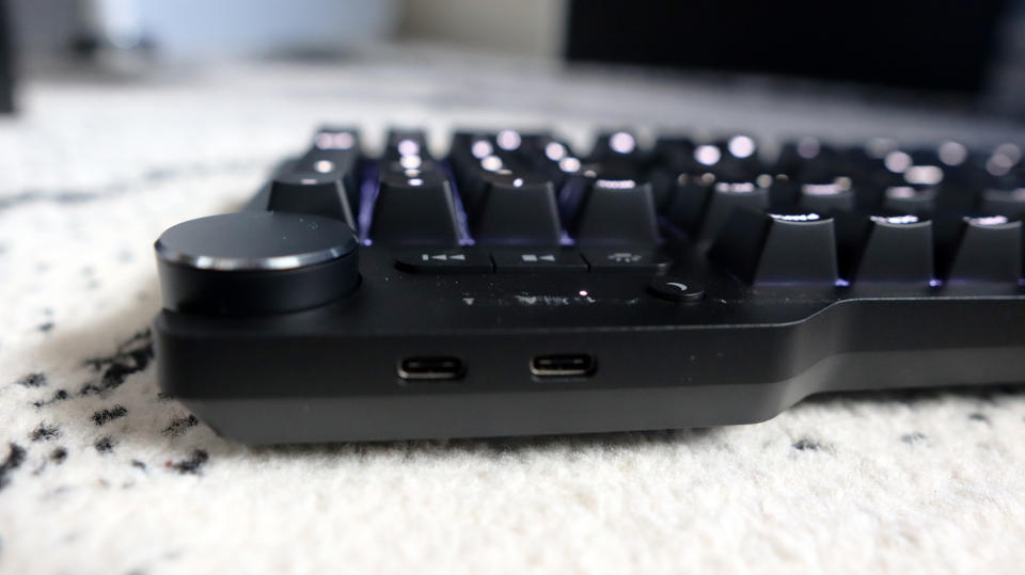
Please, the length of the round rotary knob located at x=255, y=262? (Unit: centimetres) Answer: 2.6
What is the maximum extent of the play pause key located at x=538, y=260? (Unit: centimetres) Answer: 1.5
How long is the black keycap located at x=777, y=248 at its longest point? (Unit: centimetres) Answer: 1.9
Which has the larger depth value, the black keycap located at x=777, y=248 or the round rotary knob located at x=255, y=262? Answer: black keycap
